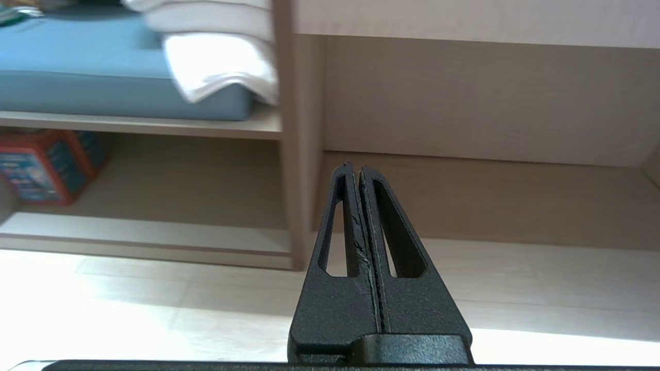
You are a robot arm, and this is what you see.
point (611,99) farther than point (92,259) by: 147 mm.
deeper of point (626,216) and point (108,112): Point (626,216).
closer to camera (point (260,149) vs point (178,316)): Point (178,316).
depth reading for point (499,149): 1172 mm.
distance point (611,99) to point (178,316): 1377 mm.
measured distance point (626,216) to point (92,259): 1555 mm.
